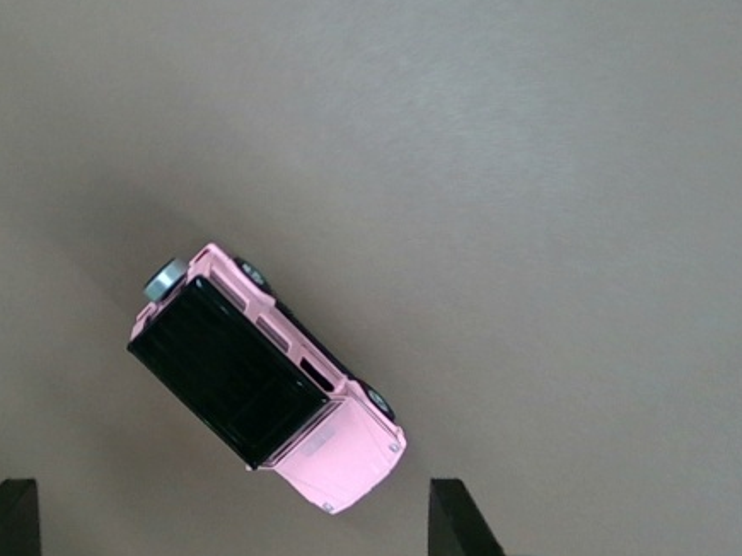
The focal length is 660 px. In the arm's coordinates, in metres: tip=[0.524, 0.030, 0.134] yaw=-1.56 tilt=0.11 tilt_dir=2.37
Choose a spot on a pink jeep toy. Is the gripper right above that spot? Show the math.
Pink jeep toy: pixel (212, 335)
Where the gripper would land: (267, 365)
Gap right in the picture ≈ -0.021 m
Gap up in the picture ≈ 0.011 m
Picture right, in the arm's axes = (cos(yaw), sin(yaw)) = (cos(-1.56), sin(-1.56)) = (0.011, -1.000)
Picture up, in the arm's axes = (-sin(yaw), cos(yaw)) = (1.000, 0.011)
Move = gap right × picture right + gap up × picture up = -0.021 × (0.011, -1.000) + 0.011 × (1.000, 0.011) = (0.011, 0.021) m
Goal = tip + move = (0.524, 0.030) + (0.011, 0.021) = (0.535, 0.051) m
Length of the move = √(0.011² + 0.021²) = 0.024 m
Lined up (within 0.02 m)? 0.024 ≥ 0.02, so no
